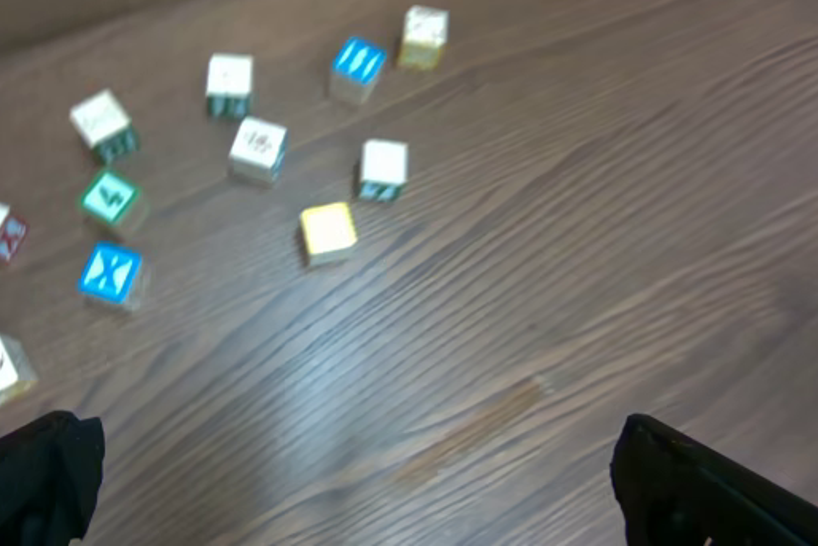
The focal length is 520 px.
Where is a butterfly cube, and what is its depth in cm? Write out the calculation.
Position in the image: (101, 118)
Endpoints: (84, 140), (127, 115)
Size in the image = √((127 - 84)² + (140 - 115)²) = 50 px
Actual size ≈ 3.2 cm
Distance from the camera = focal length × actual size / size in the image = 520 × 3.2 / 50 = 33.3 cm
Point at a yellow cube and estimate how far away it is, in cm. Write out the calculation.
Position in the image: (327, 220)
Endpoints: (323, 205), (334, 260)
Size in the image = √((334 - 323)² + (260 - 205)²) = 56 px
Actual size ≈ 3.7 cm
Distance from the camera = focal length × actual size / size in the image = 520 × 3.7 / 56 = 34.4 cm
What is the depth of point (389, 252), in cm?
37.3
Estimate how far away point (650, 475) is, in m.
0.083
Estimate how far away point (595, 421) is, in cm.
35.3
